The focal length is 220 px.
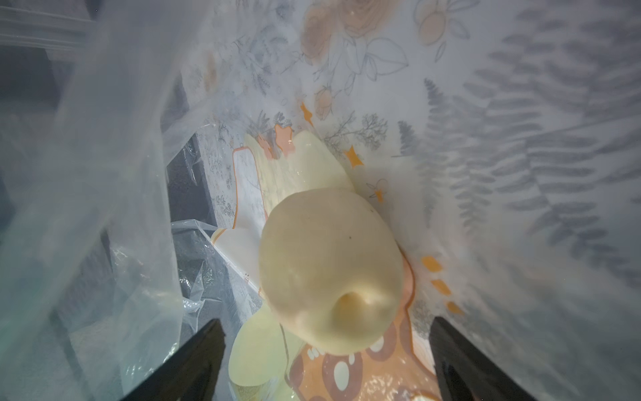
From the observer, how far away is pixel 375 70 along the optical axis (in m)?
0.116

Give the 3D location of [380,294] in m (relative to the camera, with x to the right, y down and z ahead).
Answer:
(0.027, 0.041, 0.108)

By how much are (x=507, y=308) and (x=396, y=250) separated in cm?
4.9

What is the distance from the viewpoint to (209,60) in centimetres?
30.0

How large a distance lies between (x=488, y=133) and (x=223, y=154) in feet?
1.100

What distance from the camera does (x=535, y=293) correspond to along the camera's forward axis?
0.084 meters

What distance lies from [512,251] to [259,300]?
0.346m

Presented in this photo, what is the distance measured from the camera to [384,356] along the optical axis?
0.157m

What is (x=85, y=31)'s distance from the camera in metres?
0.371

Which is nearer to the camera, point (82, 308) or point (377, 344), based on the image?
point (377, 344)

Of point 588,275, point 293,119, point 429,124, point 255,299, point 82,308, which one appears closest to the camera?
point 588,275

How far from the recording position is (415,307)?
128 millimetres

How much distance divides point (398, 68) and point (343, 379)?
22.6 centimetres

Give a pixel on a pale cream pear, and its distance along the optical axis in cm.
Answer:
[329, 271], 10.1 cm

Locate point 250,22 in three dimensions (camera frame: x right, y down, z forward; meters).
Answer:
(-0.065, -0.150, 0.200)

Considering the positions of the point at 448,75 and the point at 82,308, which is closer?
the point at 448,75

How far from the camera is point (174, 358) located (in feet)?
0.234

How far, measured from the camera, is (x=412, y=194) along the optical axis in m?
0.115
